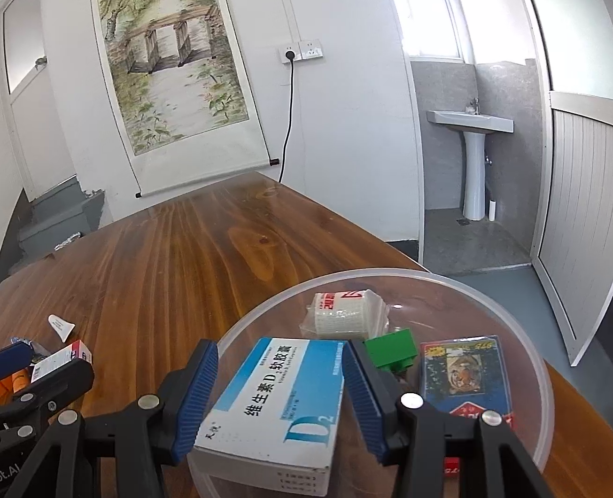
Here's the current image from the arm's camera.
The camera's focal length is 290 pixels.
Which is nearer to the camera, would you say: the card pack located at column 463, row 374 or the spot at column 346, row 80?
The nearer one is the card pack located at column 463, row 374.
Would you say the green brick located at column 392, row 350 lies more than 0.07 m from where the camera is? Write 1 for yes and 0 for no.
1
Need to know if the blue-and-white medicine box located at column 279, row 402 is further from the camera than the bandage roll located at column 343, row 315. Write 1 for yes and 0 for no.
0
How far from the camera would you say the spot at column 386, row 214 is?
Close to 1.324 m.
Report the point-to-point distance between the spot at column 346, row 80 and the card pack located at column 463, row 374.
They're about 1.190 m apart.
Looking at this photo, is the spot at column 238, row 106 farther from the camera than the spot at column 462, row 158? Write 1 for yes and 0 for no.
0
